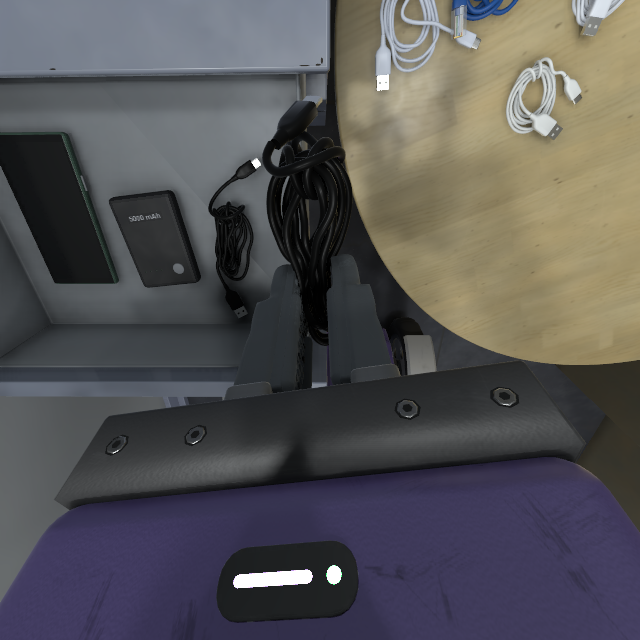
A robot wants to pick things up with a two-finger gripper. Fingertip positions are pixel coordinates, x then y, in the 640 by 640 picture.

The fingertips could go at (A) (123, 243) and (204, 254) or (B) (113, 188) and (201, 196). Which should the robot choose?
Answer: A

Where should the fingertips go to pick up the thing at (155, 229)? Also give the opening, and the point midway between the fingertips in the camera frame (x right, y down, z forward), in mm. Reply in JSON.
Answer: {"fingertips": [[121, 244], [200, 235]], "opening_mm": 86, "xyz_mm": [-169, -85, 334]}

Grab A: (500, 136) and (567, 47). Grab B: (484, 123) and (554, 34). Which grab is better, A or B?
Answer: A

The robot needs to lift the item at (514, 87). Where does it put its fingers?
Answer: [[533, 146], [538, 48]]

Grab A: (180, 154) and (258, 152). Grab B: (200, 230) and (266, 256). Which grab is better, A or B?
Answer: B

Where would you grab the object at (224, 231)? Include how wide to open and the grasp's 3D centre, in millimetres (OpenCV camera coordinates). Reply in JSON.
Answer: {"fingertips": [[194, 217], [270, 264]], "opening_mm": 89, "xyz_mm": [-91, -83, 334]}

